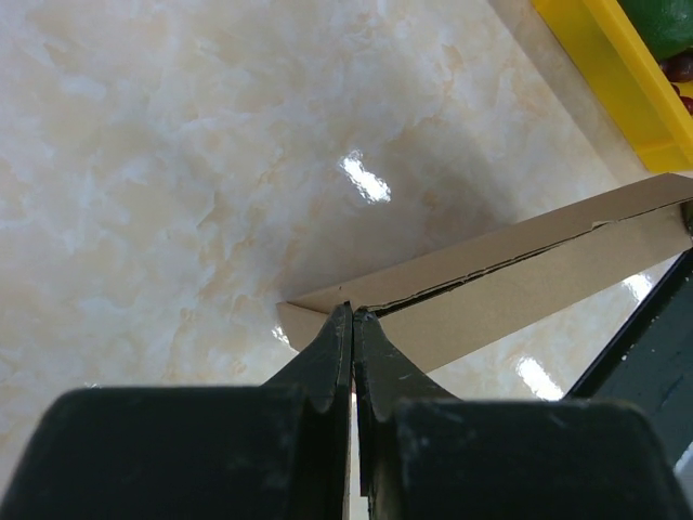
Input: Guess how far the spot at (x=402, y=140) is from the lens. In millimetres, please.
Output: 317 millimetres
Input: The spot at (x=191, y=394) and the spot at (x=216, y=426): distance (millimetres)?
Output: 4 millimetres
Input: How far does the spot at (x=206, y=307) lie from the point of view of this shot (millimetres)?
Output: 282 millimetres
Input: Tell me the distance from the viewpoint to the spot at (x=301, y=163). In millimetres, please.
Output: 297 millimetres
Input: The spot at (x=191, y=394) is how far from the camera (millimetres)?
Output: 34 millimetres
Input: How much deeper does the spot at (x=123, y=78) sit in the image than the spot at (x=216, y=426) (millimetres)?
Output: 232 millimetres
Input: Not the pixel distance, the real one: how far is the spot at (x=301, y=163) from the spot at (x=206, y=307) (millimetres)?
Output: 118 millimetres
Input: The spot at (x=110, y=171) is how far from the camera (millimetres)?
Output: 264 millimetres
